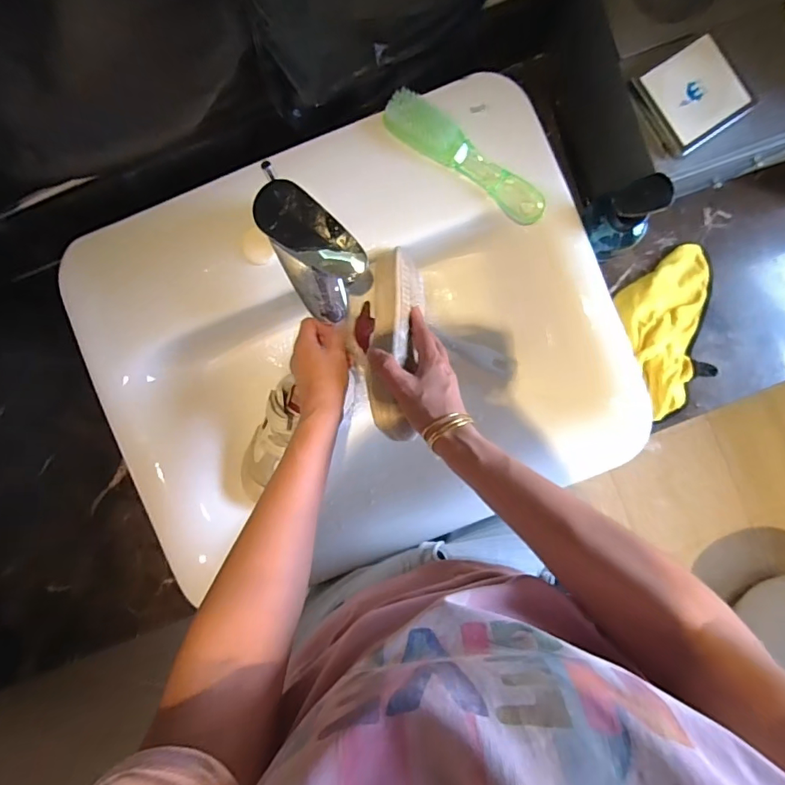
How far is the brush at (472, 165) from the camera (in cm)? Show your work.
Edge pixels: (387, 102), (543, 212)
True size parallel to the image plane ~ 19.7 cm
Size in pixels = sqrt((543 - 387)**2 + (212 - 102)**2) = 191 px
Focal length ~ 470 px
Distance = focal length * true size / size in pixels = 470 * 19.7 / 191 = 48.5 cm
